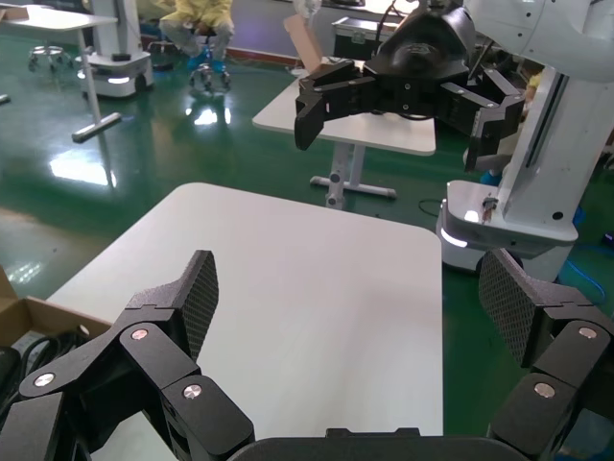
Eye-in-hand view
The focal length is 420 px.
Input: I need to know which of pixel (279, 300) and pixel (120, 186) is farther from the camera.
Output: pixel (120, 186)
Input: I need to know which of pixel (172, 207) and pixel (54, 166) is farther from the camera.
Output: pixel (54, 166)
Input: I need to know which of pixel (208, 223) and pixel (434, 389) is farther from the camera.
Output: pixel (208, 223)
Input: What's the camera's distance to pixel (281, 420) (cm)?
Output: approximately 49.8 cm
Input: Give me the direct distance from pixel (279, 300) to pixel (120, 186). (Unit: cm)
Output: approximately 210.4 cm
